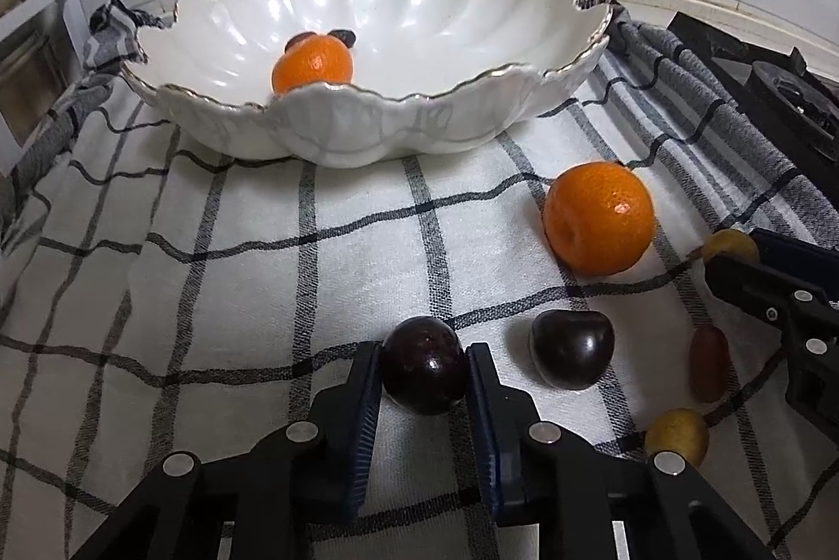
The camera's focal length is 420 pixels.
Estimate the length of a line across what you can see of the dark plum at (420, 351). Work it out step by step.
Actual size ≈ 2.9 cm
Endpoints: (414, 317), (433, 415)
Size in pixels = √((433 − 414)² + (415 − 317)²) = 100 px
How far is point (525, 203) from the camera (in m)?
0.18
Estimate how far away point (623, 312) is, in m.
0.15
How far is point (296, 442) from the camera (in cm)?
7.2
